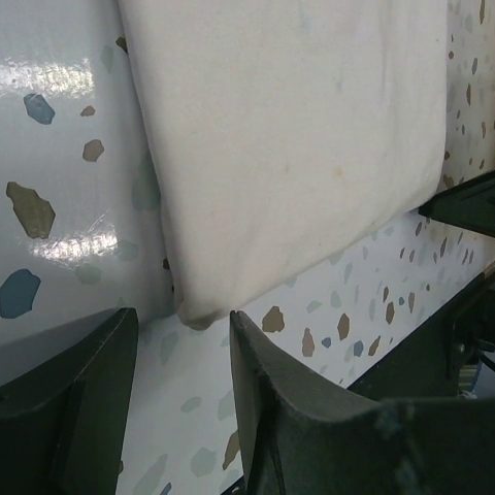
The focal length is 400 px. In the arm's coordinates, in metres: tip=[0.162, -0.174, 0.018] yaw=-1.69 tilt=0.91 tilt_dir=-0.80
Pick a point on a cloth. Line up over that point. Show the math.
Cloth: at (294, 112)
Spot straight below the gripper: (181, 317)
Error right in the picture ≈ 0.059 m
Error up in the picture ≈ 0.079 m
Picture right, in the arm's axes = (cos(yaw), sin(yaw)) = (cos(-1.69), sin(-1.69)) = (-0.119, -0.993)
Picture up, in the arm's axes = (-sin(yaw), cos(yaw)) = (0.993, -0.119)
Move = error right × picture right + error up × picture up = 0.059 × (-0.119, -0.993) + 0.079 × (0.993, -0.119) = (0.071, -0.068) m
New position = tip + move = (0.162, -0.174) + (0.071, -0.068) = (0.233, -0.242) m
Distance to move = √(0.071² + (-0.068)²) = 0.098 m
Lined up to begin with (within 0.02 m)? 0.098 ≥ 0.02, so no
